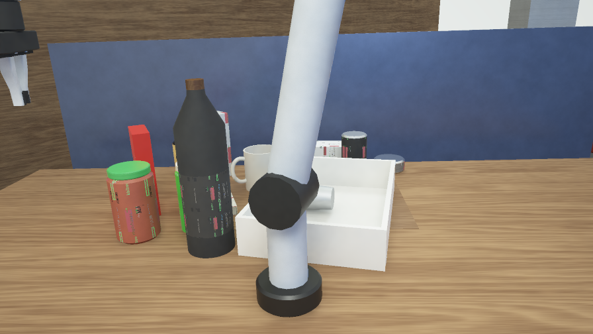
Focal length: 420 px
Prompt: Tell me the distance between the camera and the jar at pixel (x=134, y=201). Measure in centimetres. Leave out the unit.
Response: 78.3

Prompt: Find the depth of pixel (x=243, y=250). Measure in centimetres. Leave out the unit.
Response: 75.4

Prompt: Kindly provide the distance between pixel (x=283, y=142) and the jar at pixel (x=134, y=201). Measure in centimetres. Leave out the unit.
Response: 39.3

Prompt: Need the camera-distance difference: the bottle at pixel (x=204, y=174) minus pixel (x=533, y=317). Measure in centimetres. Leave out the unit.
Response: 13.0

Prompt: What is the distance between the camera and pixel (x=298, y=9)? Measure in centimetres. Leave out the unit.
Response: 47.9

Prompt: Which lies at a shorter distance from the camera: pixel (x=505, y=38) or pixel (x=186, y=187)?
Response: pixel (x=186, y=187)

Prompt: Could you estimate how far pixel (x=506, y=314) is from the camera? Measure in centimetres. Leave out the unit.
Response: 58.5

